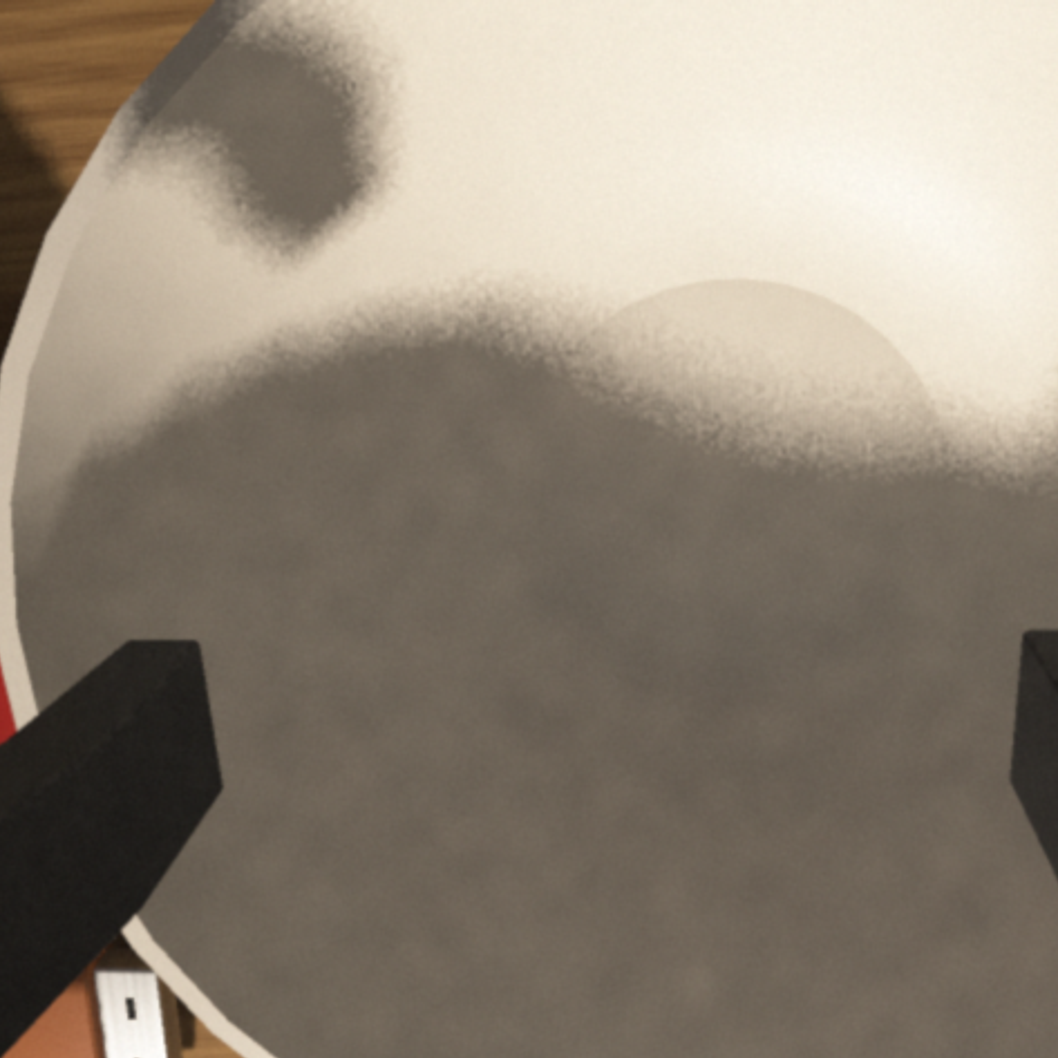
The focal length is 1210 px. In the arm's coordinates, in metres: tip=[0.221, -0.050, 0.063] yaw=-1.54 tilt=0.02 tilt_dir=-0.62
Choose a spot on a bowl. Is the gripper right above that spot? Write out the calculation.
Bowl: pixel (701, 499)
Spot straight below the gripper: (628, 542)
Offset right in the picture ≈ 0.013 m
Offset up in the picture ≈ 0.008 m
Picture right, in the arm's axes = (cos(yaw), sin(yaw)) = (cos(-1.54), sin(-1.54)) = (0.031, -1.000)
Picture up, in the arm's axes = (-sin(yaw), cos(yaw)) = (1.000, 0.031)
Move = offset right × picture right + offset up × picture up = 0.013 × (0.031, -1.000) + 0.008 × (1.000, 0.031) = (0.008, -0.013) m
Goal = tip + move = (0.221, -0.050) + (0.008, -0.013) = (0.229, -0.063) m
Length of the move = √(0.008² + (-0.013)²) = 0.015 m
Lined up (within 0.02 m)? 0.015 < 0.02, so yes
